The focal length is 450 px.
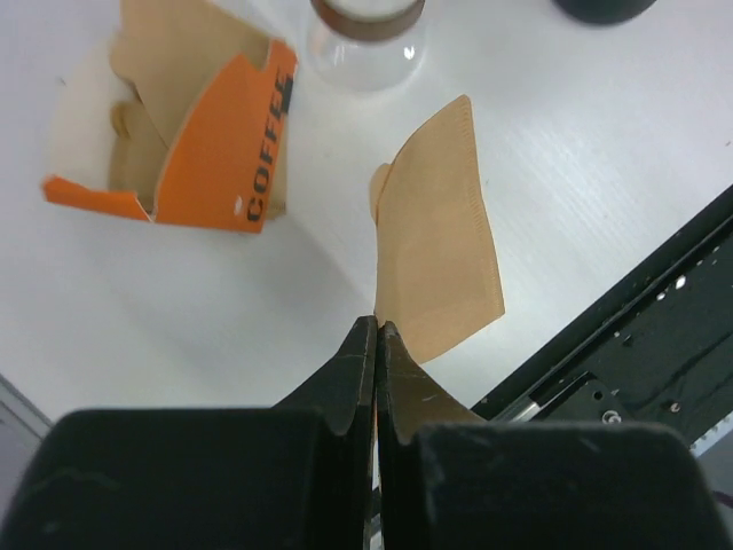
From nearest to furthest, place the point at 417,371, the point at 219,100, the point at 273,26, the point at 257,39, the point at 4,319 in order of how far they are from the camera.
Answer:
the point at 417,371
the point at 219,100
the point at 257,39
the point at 273,26
the point at 4,319

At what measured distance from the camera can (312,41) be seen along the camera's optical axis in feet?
1.027

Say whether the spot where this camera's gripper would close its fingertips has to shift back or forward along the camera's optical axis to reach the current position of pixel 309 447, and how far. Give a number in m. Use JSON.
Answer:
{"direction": "back", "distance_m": 0.113}

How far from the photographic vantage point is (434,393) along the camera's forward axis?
8.7 cm

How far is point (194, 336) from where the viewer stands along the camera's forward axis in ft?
1.111

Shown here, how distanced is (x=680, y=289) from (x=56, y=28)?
1.624 feet

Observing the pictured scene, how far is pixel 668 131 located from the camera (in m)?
0.329

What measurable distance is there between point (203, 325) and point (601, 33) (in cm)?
36.2

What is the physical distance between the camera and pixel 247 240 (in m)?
0.330

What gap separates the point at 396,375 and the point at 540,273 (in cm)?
27.4

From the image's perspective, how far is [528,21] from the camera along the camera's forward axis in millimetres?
316

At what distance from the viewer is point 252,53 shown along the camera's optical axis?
263 mm

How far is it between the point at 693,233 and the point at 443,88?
0.222 m

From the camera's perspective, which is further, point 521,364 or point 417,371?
point 521,364

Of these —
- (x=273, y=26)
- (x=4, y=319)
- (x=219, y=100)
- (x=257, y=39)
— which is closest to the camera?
(x=219, y=100)

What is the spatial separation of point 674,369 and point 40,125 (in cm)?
50.9

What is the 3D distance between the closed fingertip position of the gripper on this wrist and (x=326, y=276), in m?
0.191

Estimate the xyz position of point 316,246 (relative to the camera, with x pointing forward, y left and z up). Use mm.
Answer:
(333, 41, 21)

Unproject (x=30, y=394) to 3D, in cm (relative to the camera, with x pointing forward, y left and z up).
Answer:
(34.2, 26.4, -9.2)

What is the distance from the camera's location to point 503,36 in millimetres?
317

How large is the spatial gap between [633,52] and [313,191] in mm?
254

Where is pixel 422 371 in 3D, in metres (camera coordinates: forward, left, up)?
(0.100, -0.011, -0.021)

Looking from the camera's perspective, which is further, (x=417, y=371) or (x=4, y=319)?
(x=4, y=319)

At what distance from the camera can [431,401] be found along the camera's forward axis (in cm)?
8.2

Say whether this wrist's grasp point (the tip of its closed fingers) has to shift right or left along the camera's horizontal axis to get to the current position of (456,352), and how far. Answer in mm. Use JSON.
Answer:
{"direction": "right", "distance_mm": 64}

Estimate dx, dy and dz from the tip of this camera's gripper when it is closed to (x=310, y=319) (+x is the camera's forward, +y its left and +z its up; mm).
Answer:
(190, 47, -14)
